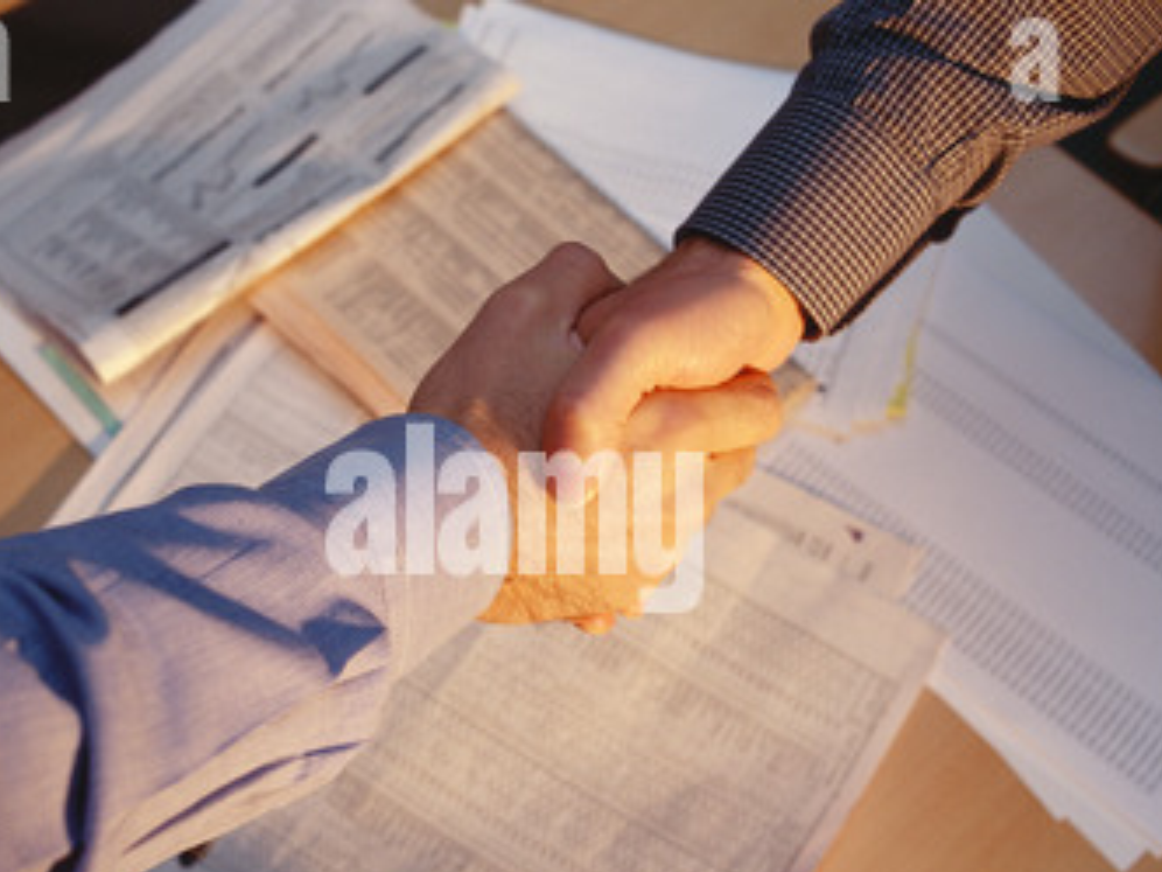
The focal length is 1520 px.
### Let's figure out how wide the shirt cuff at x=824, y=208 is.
Roughly 9.0 centimeters

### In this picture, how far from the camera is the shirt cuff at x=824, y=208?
Roughly 60.6 centimeters

